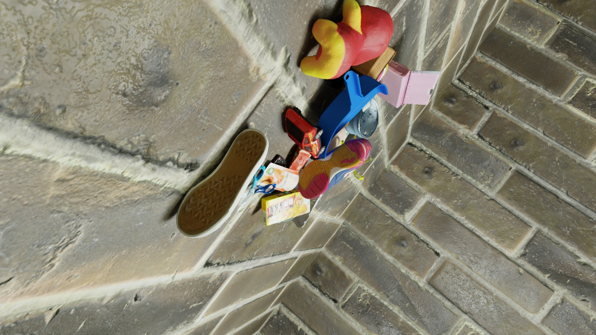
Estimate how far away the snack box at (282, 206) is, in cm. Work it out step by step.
Opposite edges: (262, 213), (310, 201)
Real size across the line of sight ≈ 14.0 cm
Apparent size = sqrt((310 - 262)^2 + (213 - 201)^2) = 49 px
Focal length ≈ 430 px
Distance from the camera = focal length * real size / apparent size = 430 * 14.0 / 49 = 122.9 cm
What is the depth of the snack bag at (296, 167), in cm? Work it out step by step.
Opposite edges: (306, 151), (289, 190)
Real size across the line of sight ≈ 11.7 cm
Apparent size = sqrt((306 - 289)^2 + (190 - 151)^2) = 43 px
Distance from the camera = focal length * real size / apparent size = 430 * 11.7 / 43 = 117.0 cm
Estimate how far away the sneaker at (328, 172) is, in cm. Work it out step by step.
Opposite edges: (298, 190), (368, 140)
Real size across the line of sight ≈ 23.0 cm
Apparent size = sqrt((368 - 298)^2 + (190 - 140)^2) = 86 px
Distance from the camera = focal length * real size / apparent size = 430 * 23.0 / 86 = 115.0 cm
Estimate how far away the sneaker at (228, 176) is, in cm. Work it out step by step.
Opposite edges: (266, 137), (182, 234)
Real size across the line of sight ≈ 24.1 cm
Apparent size = sqrt((266 - 182)^2 + (234 - 137)^2) = 128 px
Distance from the camera = focal length * real size / apparent size = 430 * 24.1 / 128 = 81.0 cm
